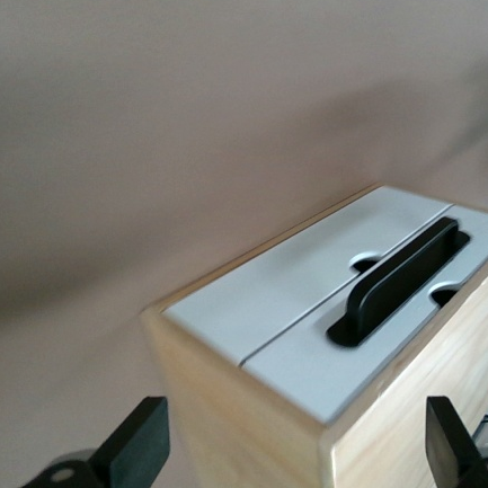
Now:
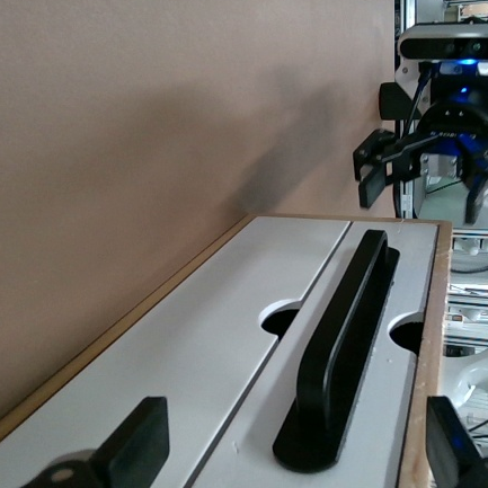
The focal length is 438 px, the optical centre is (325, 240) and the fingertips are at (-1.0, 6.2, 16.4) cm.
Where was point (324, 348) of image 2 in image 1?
[368, 284]
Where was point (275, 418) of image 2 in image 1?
[335, 318]
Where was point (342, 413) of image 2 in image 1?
[371, 325]
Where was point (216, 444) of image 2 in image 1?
[300, 320]
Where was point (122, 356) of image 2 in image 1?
[263, 262]
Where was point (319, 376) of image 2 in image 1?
[359, 300]
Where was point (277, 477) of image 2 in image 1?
[324, 344]
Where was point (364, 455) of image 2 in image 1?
[374, 350]
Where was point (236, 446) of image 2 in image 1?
[309, 324]
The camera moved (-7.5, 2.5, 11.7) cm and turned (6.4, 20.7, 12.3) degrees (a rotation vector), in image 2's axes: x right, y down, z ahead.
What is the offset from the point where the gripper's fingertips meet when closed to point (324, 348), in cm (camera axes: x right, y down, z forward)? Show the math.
Same point in image 1: (368, 284)
Lens distortion: small
With the camera's turn undone = (368, 284) rotated by (-6.4, -20.7, -12.3) degrees = (222, 343)
Disparity in x = 222 - 324 = -102 px
Pixels from centre = 222 - 325 = -103 px
Depth = (focal length * move right - pixels from centre * move ahead) / disparity = (438 * (-7.5) - (-103) * 11.7) / (-102) = (-3285 - (-1205.1)) / (-102) = -2079.9 / (-102) = 20.4 cm
Right of the camera = (x - centre x) * depth / focal length = (324 - 325) * 20.4 / 438 = 0.0 cm
Down from the camera = (y - centre y) * depth / focal length = (348 - 240) * 20.4 / 438 = 5.0 cm
From the fingertips = (right, down, depth) - fingertips = (0.0, 5.0, 20.4) - (-1.0, 6.2, 16.4) = (1.0, -1.2, 4.0) cm
Would the fingertips close on that exact spot? no
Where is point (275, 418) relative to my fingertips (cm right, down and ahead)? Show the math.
Same point in image 1: (335, 318)
Lens distortion: small
With the camera's turn undone = (335, 318) rotated by (-6.4, -20.7, -12.3) degrees = (194, 389)
Disparity in x = 194 - 275 = -81 px
Pixels from centre = 194 - 325 = -131 px
Depth = (focal length * move right - pixels from centre * move ahead) / disparity = (438 * (-7.5) - (-131) * 11.7) / (-81) = (-3285 - (-1532.7)) / (-81) = -1752.3 / (-81) = 21.6 cm
Right of the camera = (x - centre x) * depth / focal length = (275 - 325) * 21.6 / 438 = -2.5 cm
Down from the camera = (y - centre y) * depth / focal length = (418 - 240) * 21.6 / 438 = 8.8 cm
From the fingertips = (right, down, depth) - fingertips = (-2.5, 8.8, 21.6) - (-1.0, 6.2, 16.4) = (-1.5, 2.6, 5.2) cm
Would the fingertips close on that exact spot? no
